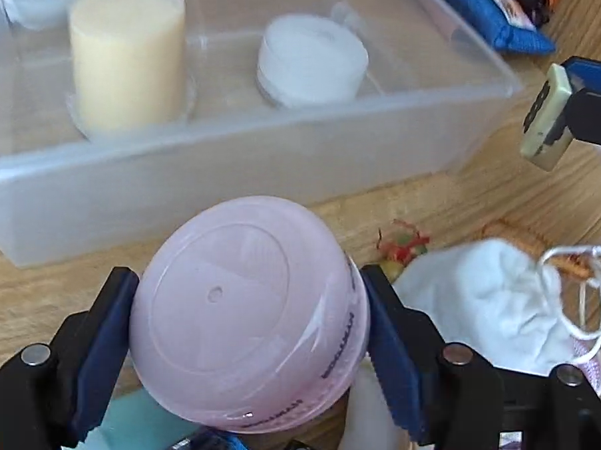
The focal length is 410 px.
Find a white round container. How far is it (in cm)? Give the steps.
Location: (311, 59)
Endpoints: (257, 61), (369, 61)
Size in pixels = 369 - 257 = 112 px
Actual size: about 6.6 cm
Depth = focal length * actual size / size in pixels = 410 * 6.6 / 112 = 24.2 cm
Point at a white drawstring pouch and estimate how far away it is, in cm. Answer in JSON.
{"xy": [480, 311], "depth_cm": 11.6}
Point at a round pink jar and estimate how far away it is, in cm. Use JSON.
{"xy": [241, 311], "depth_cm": 8.8}
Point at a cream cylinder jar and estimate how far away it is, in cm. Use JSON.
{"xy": [127, 52], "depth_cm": 16.0}
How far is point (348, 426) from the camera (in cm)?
12.8
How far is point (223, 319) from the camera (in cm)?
8.9
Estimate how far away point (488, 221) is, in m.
0.217
